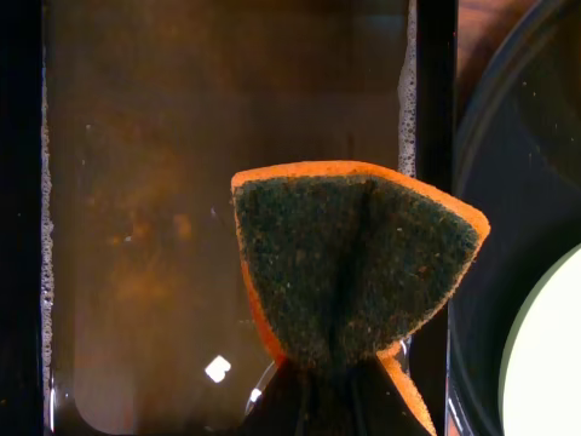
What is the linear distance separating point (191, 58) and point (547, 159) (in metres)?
0.184

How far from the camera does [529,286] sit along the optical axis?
7.63 inches

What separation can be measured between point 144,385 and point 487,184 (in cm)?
19.6

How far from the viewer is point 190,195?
192 millimetres

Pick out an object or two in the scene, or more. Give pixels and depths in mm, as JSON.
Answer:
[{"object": "round tray", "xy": [508, 182], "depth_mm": 190}]

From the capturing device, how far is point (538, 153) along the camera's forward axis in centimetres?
18.9

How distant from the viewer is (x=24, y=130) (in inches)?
7.11

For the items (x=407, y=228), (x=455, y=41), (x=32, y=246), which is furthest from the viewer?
(x=32, y=246)

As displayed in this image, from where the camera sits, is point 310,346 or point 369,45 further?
point 369,45

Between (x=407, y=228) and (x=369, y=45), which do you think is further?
(x=369, y=45)

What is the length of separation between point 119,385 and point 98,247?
0.220 feet

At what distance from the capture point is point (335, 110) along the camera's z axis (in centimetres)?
19.0

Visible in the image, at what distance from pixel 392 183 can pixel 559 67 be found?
0.176 metres

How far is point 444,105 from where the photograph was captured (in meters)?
0.168

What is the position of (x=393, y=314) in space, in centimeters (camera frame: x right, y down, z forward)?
(2.1, 1.9, 7.6)

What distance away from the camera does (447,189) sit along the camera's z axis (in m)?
0.167

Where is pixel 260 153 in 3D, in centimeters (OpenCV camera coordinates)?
(-1.4, -3.1, 19.1)

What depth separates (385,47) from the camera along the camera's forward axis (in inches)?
7.40
